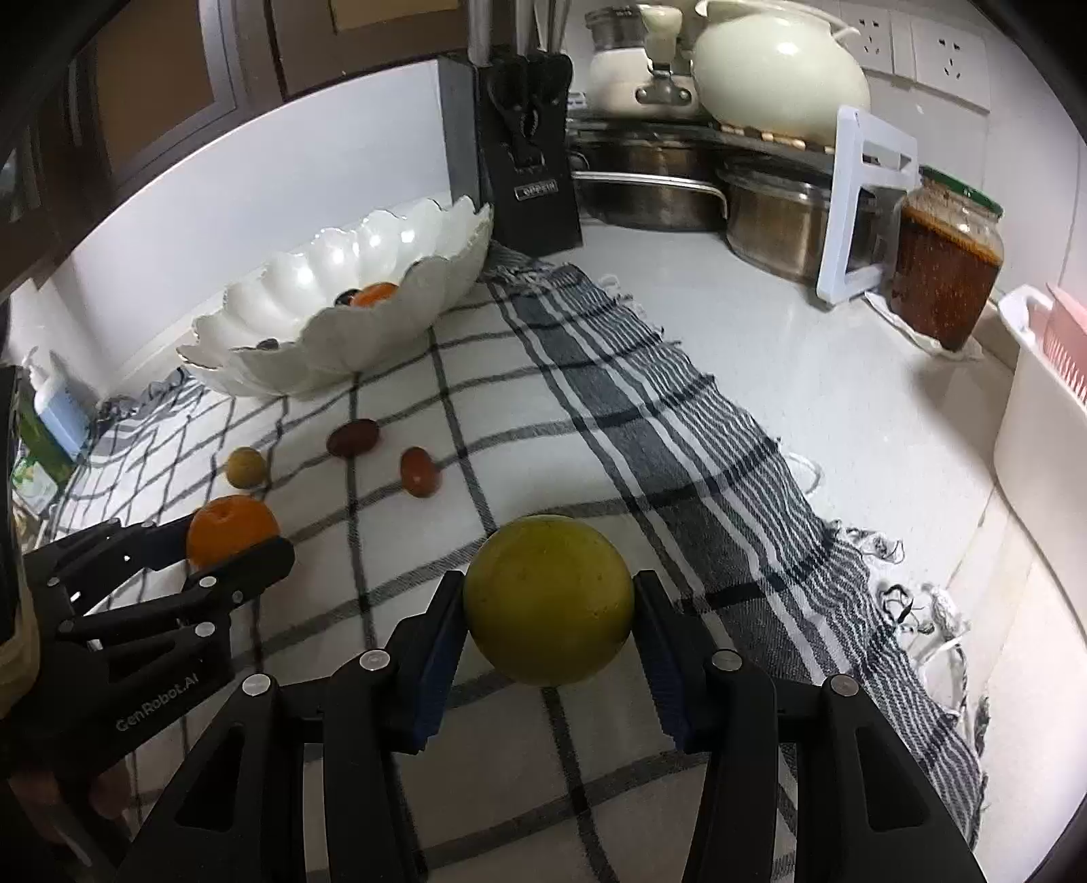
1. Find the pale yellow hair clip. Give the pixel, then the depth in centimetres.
I can't see the pale yellow hair clip here.
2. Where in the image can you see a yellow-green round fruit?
(549,598)
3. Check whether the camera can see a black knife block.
Yes
